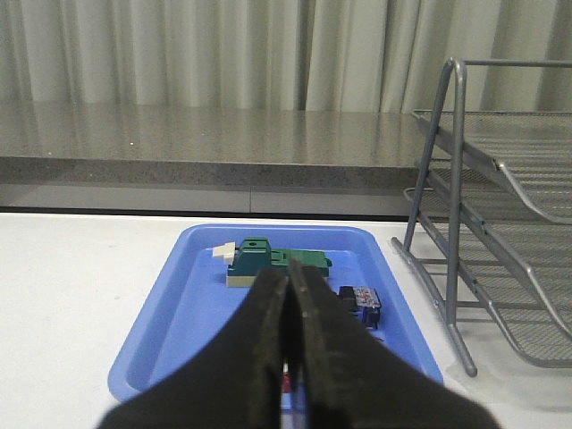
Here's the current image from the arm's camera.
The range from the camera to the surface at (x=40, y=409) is 13.7 inches.
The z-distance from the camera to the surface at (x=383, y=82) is 46.9 inches.
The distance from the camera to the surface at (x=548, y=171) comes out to 18.3 inches.
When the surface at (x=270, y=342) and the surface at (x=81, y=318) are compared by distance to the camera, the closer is the surface at (x=270, y=342).
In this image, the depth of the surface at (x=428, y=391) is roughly 2.5 inches.
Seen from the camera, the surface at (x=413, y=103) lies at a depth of 47.2 inches.
